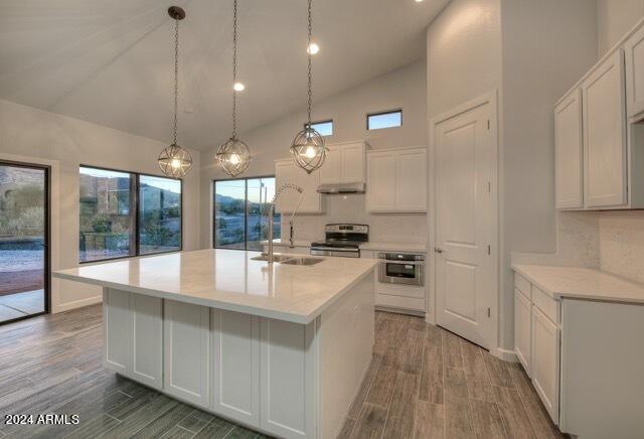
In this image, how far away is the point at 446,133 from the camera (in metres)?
3.25

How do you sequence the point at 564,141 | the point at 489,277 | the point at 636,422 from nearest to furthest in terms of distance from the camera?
the point at 636,422
the point at 564,141
the point at 489,277

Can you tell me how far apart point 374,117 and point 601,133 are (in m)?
3.28

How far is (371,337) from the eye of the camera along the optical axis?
257 centimetres

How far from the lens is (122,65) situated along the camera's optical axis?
129 inches

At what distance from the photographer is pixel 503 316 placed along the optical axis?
8.59 ft

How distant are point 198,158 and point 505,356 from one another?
610 cm

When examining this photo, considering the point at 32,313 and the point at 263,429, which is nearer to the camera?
the point at 263,429

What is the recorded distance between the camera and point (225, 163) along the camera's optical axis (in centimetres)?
278

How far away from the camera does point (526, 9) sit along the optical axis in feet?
8.36

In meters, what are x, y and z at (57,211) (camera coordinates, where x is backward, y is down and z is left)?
(-3.81, -0.10, 3.61)

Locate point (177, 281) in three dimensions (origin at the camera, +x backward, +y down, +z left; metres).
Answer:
(-1.75, 0.39, 0.91)

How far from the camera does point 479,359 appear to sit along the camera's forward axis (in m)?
2.60

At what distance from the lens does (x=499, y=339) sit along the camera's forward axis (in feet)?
8.65

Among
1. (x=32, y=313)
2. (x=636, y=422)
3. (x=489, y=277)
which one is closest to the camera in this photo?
(x=636, y=422)

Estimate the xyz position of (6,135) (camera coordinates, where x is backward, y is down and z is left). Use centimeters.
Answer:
(-337, -102, 381)

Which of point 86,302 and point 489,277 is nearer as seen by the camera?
point 489,277

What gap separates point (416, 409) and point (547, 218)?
199 centimetres

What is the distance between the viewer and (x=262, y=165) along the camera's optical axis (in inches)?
219

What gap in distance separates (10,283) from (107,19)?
3.53 metres

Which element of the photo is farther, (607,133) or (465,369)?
(465,369)

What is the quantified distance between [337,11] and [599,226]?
11.0ft

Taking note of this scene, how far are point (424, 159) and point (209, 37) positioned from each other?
10.2ft
